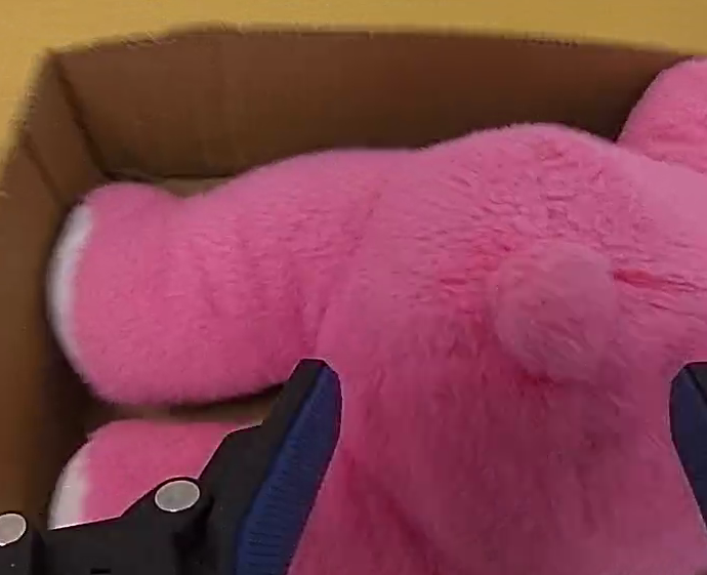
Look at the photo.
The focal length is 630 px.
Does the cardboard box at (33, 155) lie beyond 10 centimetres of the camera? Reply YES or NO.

YES

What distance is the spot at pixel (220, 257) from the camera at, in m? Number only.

0.171

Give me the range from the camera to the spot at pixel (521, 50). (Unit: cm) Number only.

20.6

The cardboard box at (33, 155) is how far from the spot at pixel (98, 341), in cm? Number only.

7.0

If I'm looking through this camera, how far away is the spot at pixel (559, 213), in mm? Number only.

131

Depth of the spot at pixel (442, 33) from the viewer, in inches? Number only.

7.9

